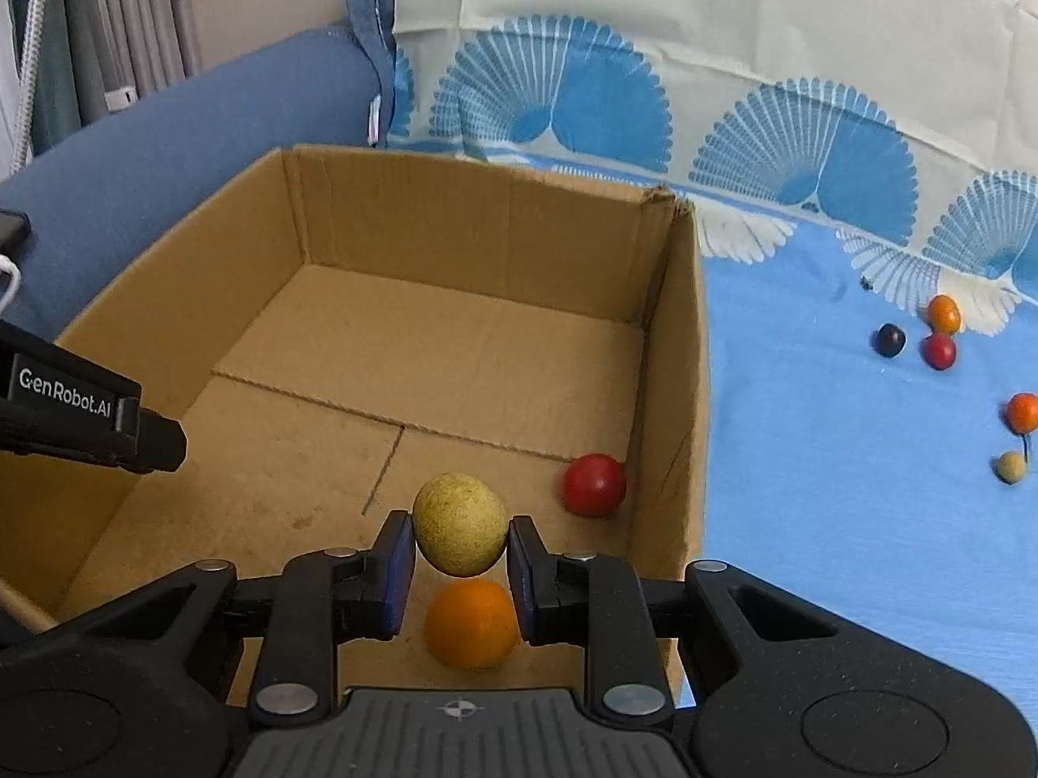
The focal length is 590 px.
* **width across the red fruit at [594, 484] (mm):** 34
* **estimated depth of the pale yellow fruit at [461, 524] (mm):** 129
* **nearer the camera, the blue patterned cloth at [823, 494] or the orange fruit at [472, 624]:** orange fruit
